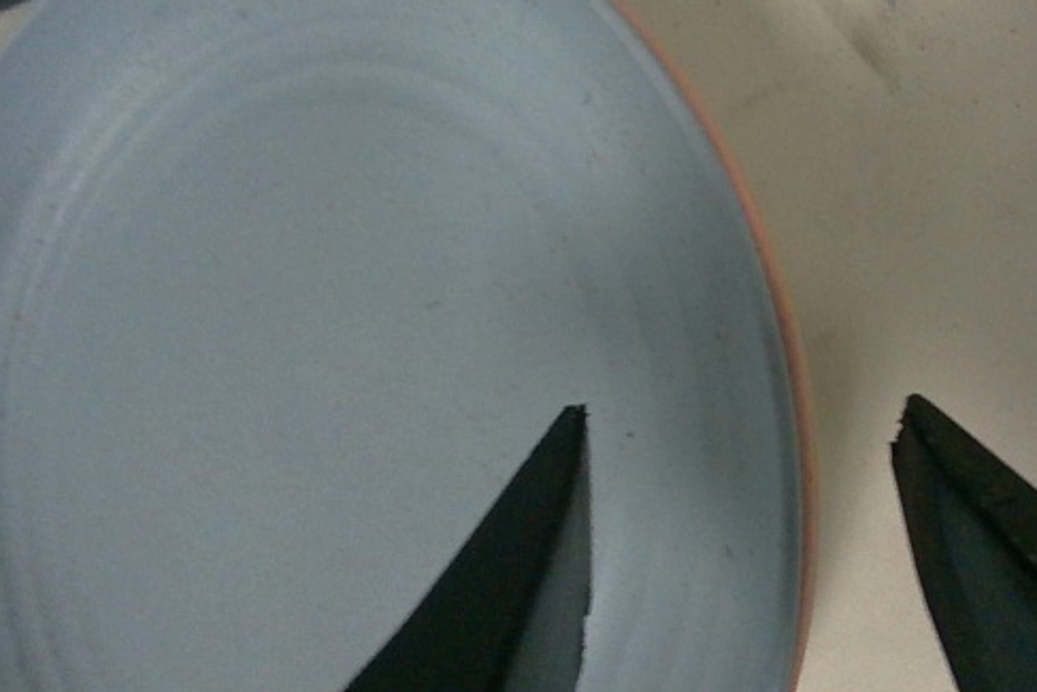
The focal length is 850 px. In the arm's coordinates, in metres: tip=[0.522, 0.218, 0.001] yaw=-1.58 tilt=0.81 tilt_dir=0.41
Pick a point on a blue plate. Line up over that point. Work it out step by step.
Blue plate: pixel (337, 303)
Spot straight below the gripper: (808, 413)
Error right in the image ≈ -0.101 m
Error up in the image ≈ 0.022 m
Image right, in the arm's axes = (cos(yaw), sin(yaw)) = (cos(-1.58), sin(-1.58)) = (-0.009, -1.000)
Image up, in the arm's axes = (-sin(yaw), cos(yaw)) = (1.000, -0.009)
Move = error right * image right + error up * image up = -0.101 * (-0.009, -1.000) + 0.022 * (1.000, -0.009) = (0.023, 0.101) m
Target = tip + move = (0.522, 0.218) + (0.023, 0.101) = (0.545, 0.319) m
Distance to move = sqrt(0.023^2 + 0.101^2) = 0.104 m
Lined up to begin with (within 0.02 m)? 0.104 >= 0.02, so no
